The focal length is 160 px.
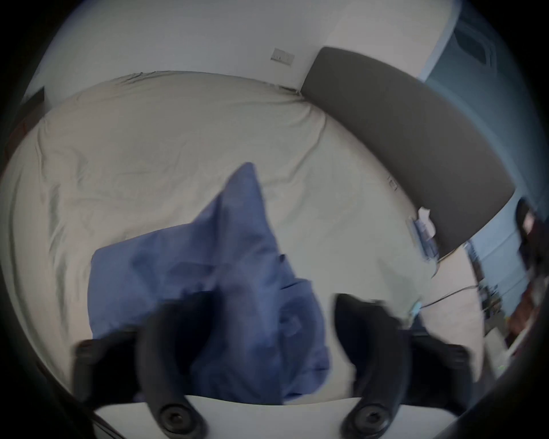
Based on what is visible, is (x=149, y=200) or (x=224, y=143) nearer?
(x=149, y=200)

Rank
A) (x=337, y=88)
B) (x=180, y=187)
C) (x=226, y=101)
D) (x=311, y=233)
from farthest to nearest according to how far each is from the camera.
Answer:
(x=337, y=88) > (x=226, y=101) > (x=311, y=233) > (x=180, y=187)

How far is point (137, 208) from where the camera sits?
0.147 meters

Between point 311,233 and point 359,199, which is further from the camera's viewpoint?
point 359,199

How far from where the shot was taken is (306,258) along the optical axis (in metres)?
0.205

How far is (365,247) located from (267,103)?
0.619m

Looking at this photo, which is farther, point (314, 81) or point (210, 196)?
point (314, 81)

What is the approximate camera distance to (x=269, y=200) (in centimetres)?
23.7

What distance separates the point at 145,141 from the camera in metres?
0.207

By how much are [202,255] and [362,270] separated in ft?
0.766

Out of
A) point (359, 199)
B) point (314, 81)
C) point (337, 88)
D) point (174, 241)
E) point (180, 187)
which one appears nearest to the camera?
point (174, 241)

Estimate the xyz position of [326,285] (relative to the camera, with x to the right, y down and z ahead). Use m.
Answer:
(0.067, 0.085, 0.193)

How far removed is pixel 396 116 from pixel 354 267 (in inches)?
30.73

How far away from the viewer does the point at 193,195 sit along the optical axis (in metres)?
0.190

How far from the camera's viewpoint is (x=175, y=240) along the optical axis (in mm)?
144

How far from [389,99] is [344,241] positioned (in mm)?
820

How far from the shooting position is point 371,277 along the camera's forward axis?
0.232m

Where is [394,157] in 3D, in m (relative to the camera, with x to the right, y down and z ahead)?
(0.563, -0.296, 0.595)

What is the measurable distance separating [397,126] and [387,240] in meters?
0.624

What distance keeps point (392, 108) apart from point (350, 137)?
28.5cm

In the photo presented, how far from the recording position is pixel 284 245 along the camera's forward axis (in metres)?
0.203

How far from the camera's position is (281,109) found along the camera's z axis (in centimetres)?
55.6

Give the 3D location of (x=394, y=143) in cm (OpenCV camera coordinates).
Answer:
(56.4, -36.4, 57.4)
